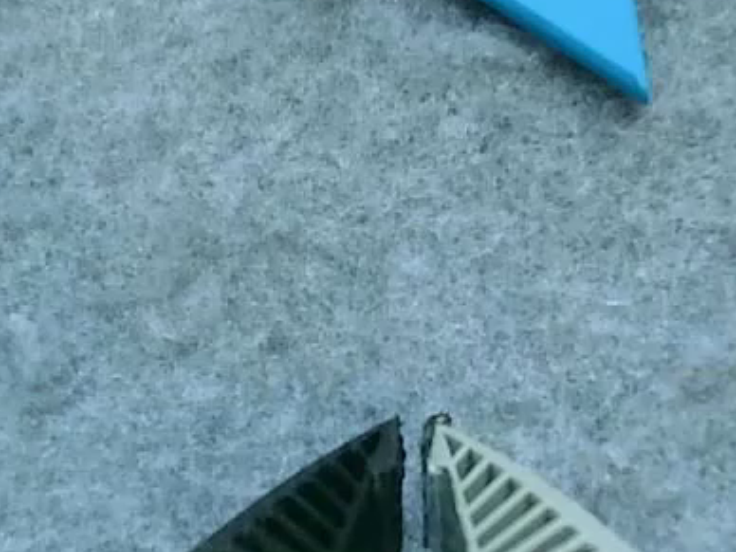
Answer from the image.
Estimate how far from the lens the spot at pixel (139, 12) is. Answer in cm.
=> 14.5 centimeters
If I'm looking through this camera, how far away is the spot at pixel (18, 543) in cm?
=> 13.9 centimeters
Distance from the spot at pixel (18, 543) to the spot at pixel (602, 251) in cm?
=> 10.2 centimeters
How far off is the spot at pixel (619, 477) from the spot at pixel (277, 205) in cm?
=> 6.6 centimeters
How much is the distance from the spot at pixel (139, 12) to the spot at pixel (691, 518) in cm?
=> 11.6 centimeters
Give me the range from the camera to the spot at pixel (619, 477). Answer in cm.
=> 12.0 centimeters
i need the depth for the spot at pixel (279, 129)
Answer in cm.
=> 13.7 centimeters
I'd like the distance from the camera to the spot at pixel (277, 205). Answer in cm.
=> 13.6 centimeters
